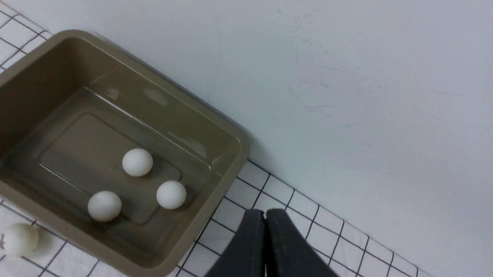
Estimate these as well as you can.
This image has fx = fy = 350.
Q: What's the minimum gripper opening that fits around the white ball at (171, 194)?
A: 3.9 cm.
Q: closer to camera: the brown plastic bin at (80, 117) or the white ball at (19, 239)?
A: The white ball.
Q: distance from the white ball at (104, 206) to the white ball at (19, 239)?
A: 9.6 cm.
